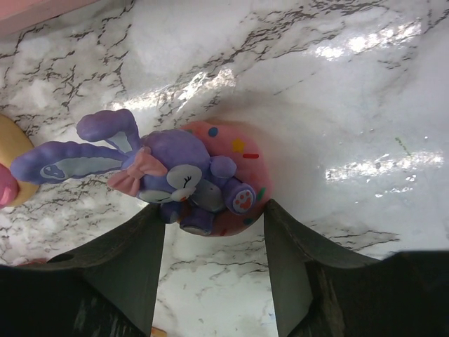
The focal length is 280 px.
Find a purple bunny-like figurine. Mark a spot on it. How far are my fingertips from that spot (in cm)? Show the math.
Where the fingertips would meet: pixel (215, 206), depth: about 14.9 cm
Purple bunny-like figurine: pixel (167, 168), depth: about 10.6 cm
Forward = object depth - fingertip depth = 10.6 - 14.9 = -4.3 cm
Right of the fingertips: about -1.7 cm
Down from the fingertips: about -2.0 cm
Distance = sqrt(forward^2 + right^2 + down^2) = sqrt((-4.3)^2 + (-1.7)^2 + (-2.0)^2) = 5.0 cm
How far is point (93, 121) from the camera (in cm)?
8.7
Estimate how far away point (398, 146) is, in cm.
13.1
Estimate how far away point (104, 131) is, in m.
0.088
